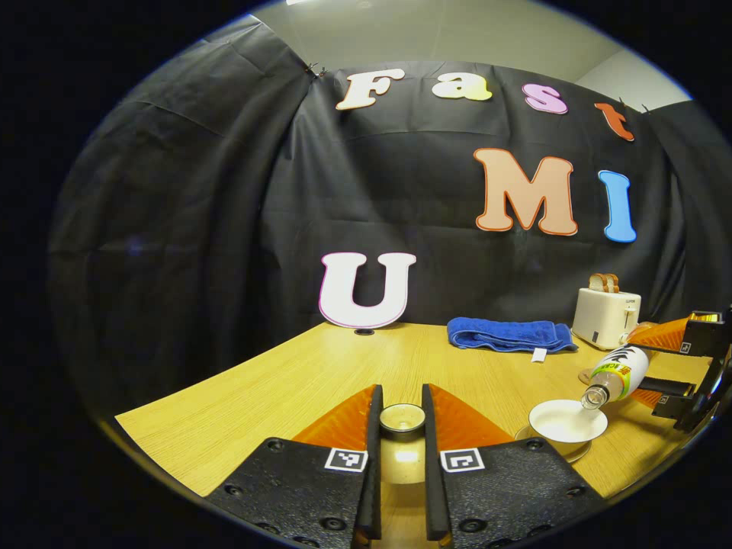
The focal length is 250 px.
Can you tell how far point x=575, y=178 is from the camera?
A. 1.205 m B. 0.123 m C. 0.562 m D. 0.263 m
C.
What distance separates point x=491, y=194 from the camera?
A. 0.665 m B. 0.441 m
A.
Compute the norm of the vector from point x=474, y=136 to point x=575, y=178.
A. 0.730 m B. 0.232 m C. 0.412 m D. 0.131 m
C.
